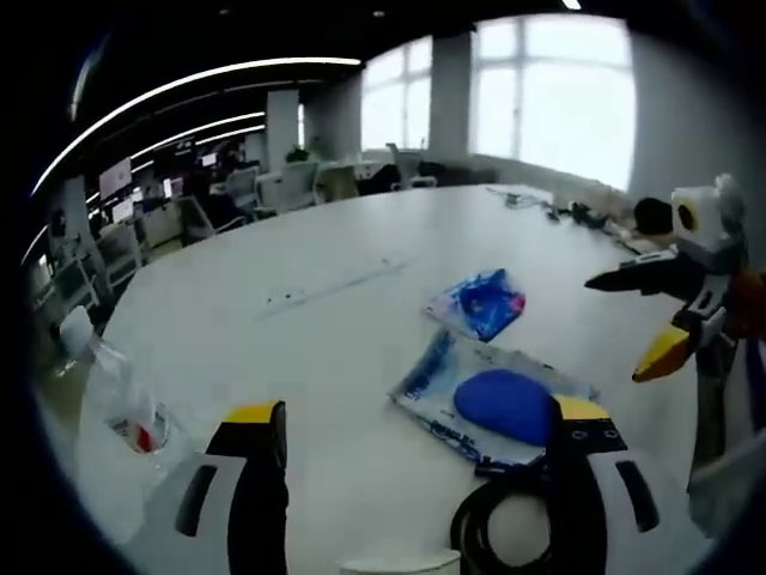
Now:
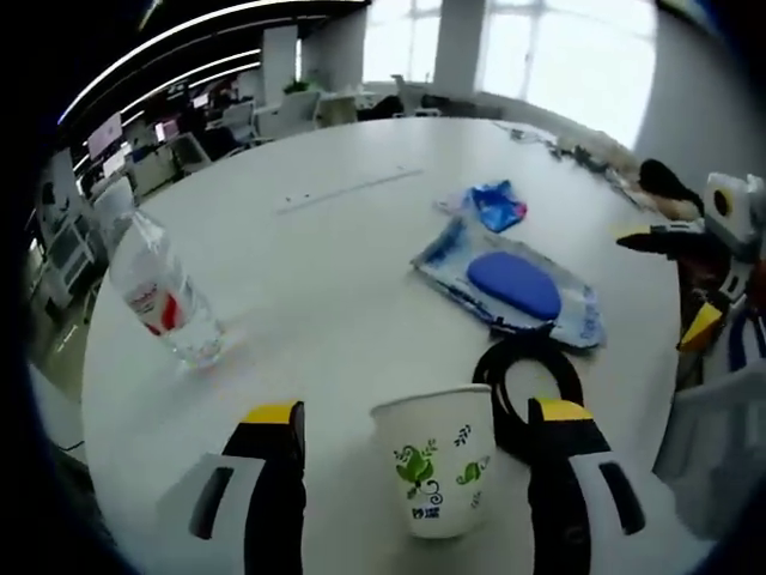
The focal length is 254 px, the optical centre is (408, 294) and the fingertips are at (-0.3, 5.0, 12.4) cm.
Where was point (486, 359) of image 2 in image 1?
[467, 504]
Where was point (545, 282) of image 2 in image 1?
[542, 398]
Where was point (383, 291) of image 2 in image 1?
[360, 427]
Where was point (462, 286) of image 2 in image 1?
[446, 420]
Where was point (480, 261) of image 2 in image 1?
[469, 385]
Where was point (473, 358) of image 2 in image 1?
[453, 505]
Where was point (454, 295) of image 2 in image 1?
[436, 431]
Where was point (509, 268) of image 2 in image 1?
[502, 389]
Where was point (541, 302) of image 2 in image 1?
[536, 425]
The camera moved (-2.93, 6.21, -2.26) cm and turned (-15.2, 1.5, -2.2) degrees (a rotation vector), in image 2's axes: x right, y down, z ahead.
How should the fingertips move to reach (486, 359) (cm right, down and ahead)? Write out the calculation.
Match in image 1: (467, 504)
Lens distortion: too large to triangulate
Estimated depth ≈ 19.3 cm
Right of the camera ≈ 6.3 cm
Down from the camera ≈ 5.2 cm
Offset = (right, down, depth) - fingertips = (6.3, 5.2, 19.3) - (-0.3, 5.0, 12.4) = (6.6, 0.2, 6.9) cm
If I closed now, would that point be between the fingertips? no
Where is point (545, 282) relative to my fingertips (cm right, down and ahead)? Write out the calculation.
Match in image 1: (542, 398)
Lens distortion: too large to triangulate
Estimated depth ≈ 25.8 cm
Right of the camera ≈ 15.5 cm
Down from the camera ≈ -1.4 cm
Offset = (right, down, depth) - fingertips = (15.5, -1.4, 25.8) - (-0.3, 5.0, 12.4) = (15.8, -6.4, 13.4) cm
If I closed now, would that point be between the fingertips? no
